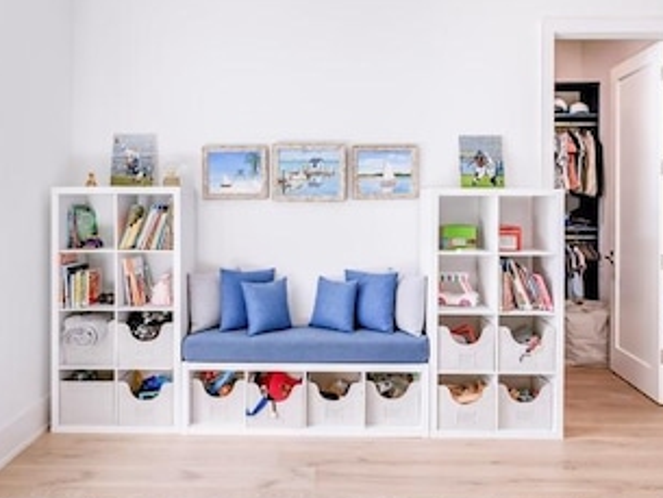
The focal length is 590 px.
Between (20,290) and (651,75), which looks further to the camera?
(651,75)

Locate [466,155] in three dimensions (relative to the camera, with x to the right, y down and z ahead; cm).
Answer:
(77, -55, 337)

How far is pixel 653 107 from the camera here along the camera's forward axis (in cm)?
360

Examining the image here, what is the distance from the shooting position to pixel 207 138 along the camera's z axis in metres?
3.37

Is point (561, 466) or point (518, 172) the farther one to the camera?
point (518, 172)

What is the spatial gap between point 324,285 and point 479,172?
1.08 metres

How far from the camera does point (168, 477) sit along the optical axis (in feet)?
8.63

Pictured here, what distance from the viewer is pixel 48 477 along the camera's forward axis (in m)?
2.60

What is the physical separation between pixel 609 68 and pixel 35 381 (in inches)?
168

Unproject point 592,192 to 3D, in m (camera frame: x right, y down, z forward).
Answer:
(1.90, -0.44, 4.37)

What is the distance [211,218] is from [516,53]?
2.01 metres

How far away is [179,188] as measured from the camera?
3084 millimetres

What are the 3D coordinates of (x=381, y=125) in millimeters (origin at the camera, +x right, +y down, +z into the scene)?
(287, -736, 3389)

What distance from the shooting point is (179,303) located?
3.10 meters

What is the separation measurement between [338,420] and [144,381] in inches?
41.4

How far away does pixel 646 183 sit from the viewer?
12.3ft

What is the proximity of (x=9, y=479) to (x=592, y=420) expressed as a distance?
9.56 ft

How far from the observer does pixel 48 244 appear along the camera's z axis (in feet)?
10.1

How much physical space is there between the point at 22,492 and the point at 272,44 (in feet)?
8.26

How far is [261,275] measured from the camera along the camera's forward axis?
3337 millimetres

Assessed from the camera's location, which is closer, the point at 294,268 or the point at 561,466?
the point at 561,466
